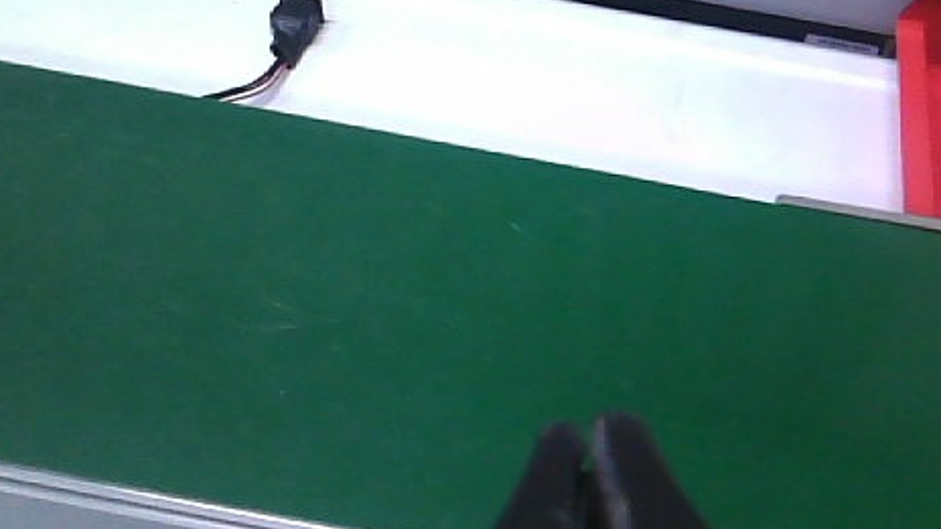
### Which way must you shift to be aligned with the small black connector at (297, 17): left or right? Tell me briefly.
The answer is left.

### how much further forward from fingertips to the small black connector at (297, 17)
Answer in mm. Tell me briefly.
The small black connector at (297, 17): 398 millimeters.

